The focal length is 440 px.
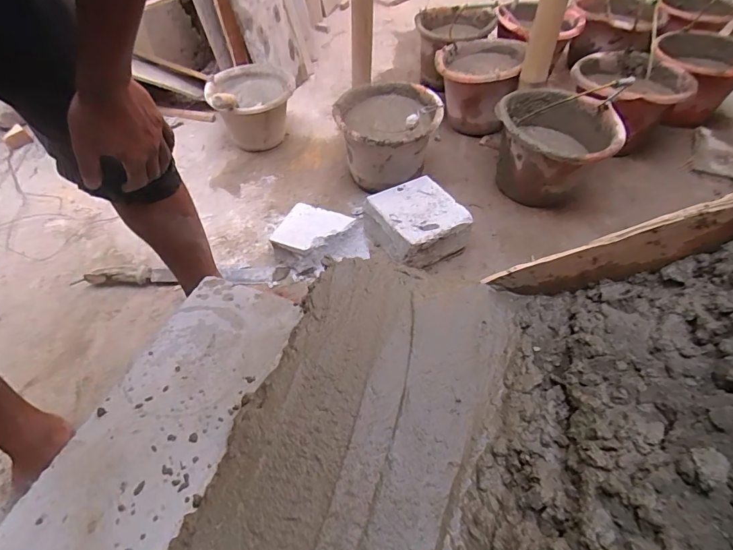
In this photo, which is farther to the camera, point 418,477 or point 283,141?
point 283,141

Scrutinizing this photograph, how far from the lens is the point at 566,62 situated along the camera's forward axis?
191.0 cm

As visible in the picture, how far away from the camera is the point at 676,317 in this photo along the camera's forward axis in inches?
19.86

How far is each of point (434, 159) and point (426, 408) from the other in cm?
114.6

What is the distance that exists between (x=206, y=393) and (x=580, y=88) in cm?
132.1

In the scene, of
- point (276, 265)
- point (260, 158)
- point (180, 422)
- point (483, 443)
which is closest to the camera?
point (483, 443)

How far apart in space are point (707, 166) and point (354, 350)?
1.52m

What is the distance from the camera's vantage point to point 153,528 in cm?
48.4

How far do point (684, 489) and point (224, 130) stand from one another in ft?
4.79

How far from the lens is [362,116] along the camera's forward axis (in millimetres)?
1184

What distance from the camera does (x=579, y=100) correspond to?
4.352ft

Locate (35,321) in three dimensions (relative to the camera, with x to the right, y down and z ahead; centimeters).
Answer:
(-71.4, 9.9, 90.1)

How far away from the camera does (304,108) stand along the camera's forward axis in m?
1.57

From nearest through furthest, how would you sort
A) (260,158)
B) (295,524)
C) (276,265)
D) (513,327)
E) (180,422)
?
(295,524) < (180,422) < (513,327) < (276,265) < (260,158)

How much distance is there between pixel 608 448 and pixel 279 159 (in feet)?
3.82

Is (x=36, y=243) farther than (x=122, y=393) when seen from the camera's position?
Yes

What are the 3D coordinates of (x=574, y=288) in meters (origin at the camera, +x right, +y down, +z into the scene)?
(0.292, 0.019, 0.637)

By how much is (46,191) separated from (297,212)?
740 millimetres

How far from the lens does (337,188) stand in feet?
4.11

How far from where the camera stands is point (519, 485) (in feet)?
1.50

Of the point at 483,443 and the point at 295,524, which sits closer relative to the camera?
the point at 295,524

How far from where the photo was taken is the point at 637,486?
378 mm

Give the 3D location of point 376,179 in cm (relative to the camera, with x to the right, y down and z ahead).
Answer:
(2.4, -25.4, 118.1)
